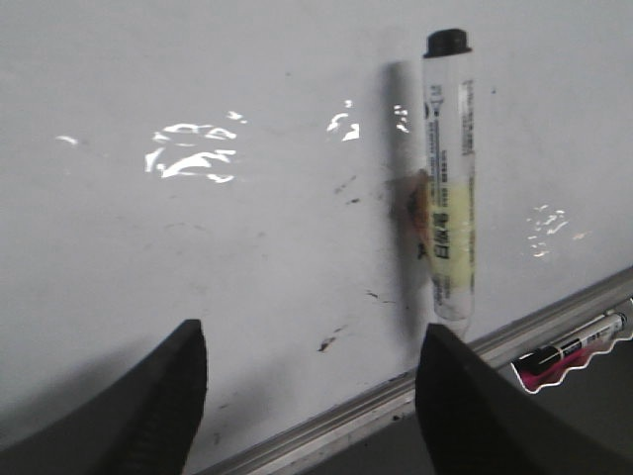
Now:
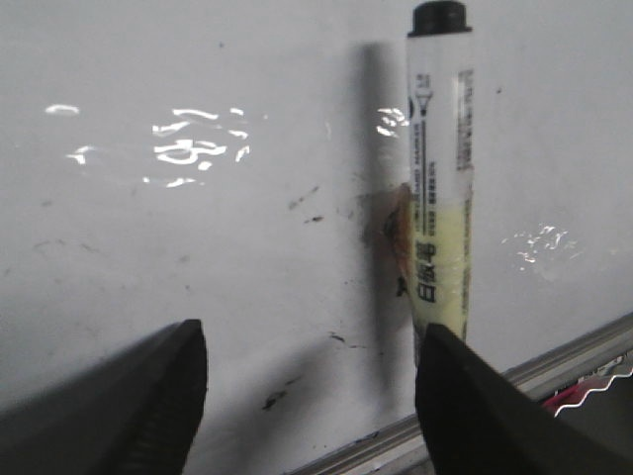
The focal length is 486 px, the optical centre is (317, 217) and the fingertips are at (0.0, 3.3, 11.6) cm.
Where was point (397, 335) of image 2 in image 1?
[419, 292]
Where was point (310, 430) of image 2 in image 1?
[354, 370]
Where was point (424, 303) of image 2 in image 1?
[440, 260]
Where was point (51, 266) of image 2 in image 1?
[176, 242]
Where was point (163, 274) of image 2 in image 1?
[247, 246]
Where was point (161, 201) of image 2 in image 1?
[246, 192]
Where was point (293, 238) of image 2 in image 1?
[337, 217]
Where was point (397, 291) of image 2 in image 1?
[418, 255]
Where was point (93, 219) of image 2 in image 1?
[201, 207]
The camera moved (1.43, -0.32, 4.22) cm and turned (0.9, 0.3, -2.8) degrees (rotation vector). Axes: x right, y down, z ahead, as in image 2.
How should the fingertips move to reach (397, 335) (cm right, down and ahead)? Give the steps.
Same point in image 1: (419, 292)
Lens distortion: small
Corrected for the turn = (419, 292) rotated by (-0.9, -0.3, 2.8) degrees = (413, 305)
Disparity in y = 305 - 335 = -30 px
Pixels from centre = 305 - 217 = 88 px
Depth = (focal length · move down - pixels from centre · move ahead) / disparity = (486 · (-0.32) - 88 · 4.22) / (-30) = (-155.52 - 371.36) / (-30) = -526.88 / (-30) = 17.6 cm
Right of the camera = (x - centre x) · depth / focal length = (397 - 317) · 17.6 / 486 = 2.9 cm
Down from the camera = (y - centre y) · depth / focal length = (335 - 217) · 17.6 / 486 = 4.3 cm
From the fingertips = (right, down, depth) - fingertips = (2.9, 4.3, 17.6) - (0.0, 3.3, 11.6) = (2.9, 1.0, 6.0) cm
Between the fingers? no
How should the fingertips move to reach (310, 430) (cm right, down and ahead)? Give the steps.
Same point in image 1: (354, 370)
Lens distortion: small
Corrected for the turn = (354, 370) rotated by (-0.9, -0.3, 2.8) degrees = (344, 380)
Disparity in y = 380 - 430 = -50 px
Pixels from centre = 380 - 217 = 163 px
Depth = (focal length · move down - pixels from centre · move ahead) / disparity = (486 · (-0.32) - 163 · 4.22) / (-50) = (-155.52 - 687.86) / (-50) = -843.38 / (-50) = 16.9 cm
Right of the camera = (x - centre x) · depth / focal length = (310 - 317) · 16.9 / 486 = -0.2 cm
Down from the camera = (y - centre y) · depth / focal length = (430 - 217) · 16.9 / 486 = 7.4 cm
From the fingertips = (right, down, depth) - fingertips = (-0.2, 7.4, 16.9) - (0.0, 3.3, 11.6) = (-0.2, 4.1, 5.3) cm
Between the fingers? no
